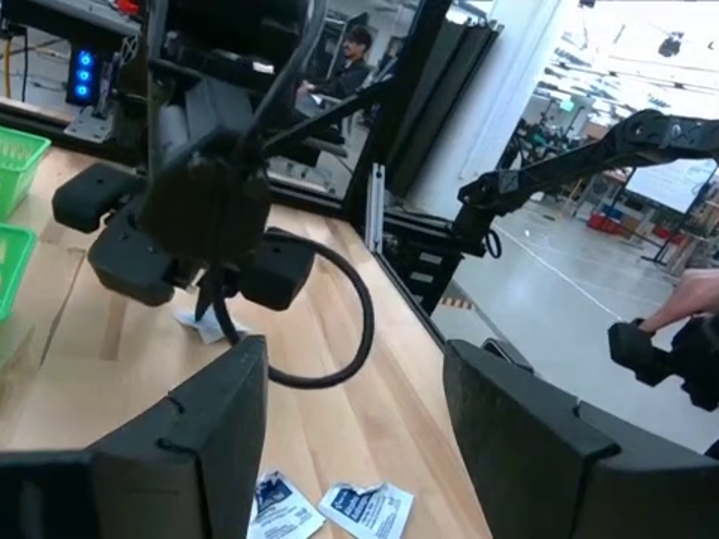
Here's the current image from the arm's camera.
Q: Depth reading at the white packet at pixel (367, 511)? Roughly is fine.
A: The white packet at pixel (367, 511) lies at roughly 29 centimeters from the camera.
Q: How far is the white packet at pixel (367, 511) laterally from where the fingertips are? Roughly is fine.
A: The TCP must translate sideways to align with the white packet at pixel (367, 511), by 2 centimeters to the right.
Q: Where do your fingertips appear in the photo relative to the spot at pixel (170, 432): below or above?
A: The fingertips appear above the spot at pixel (170, 432) in the photo.
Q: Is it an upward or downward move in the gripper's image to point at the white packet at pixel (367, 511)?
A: The gripper, to aim squarely at the white packet at pixel (367, 511), must move in the image down.
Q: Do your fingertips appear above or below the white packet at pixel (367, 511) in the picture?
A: In the picture, the fingertips are above the white packet at pixel (367, 511).
